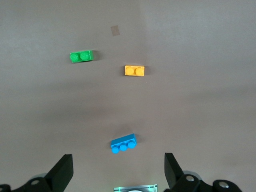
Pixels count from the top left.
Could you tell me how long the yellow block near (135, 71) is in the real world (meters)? 0.06
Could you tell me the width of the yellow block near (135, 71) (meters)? 0.03
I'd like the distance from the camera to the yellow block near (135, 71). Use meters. 0.50
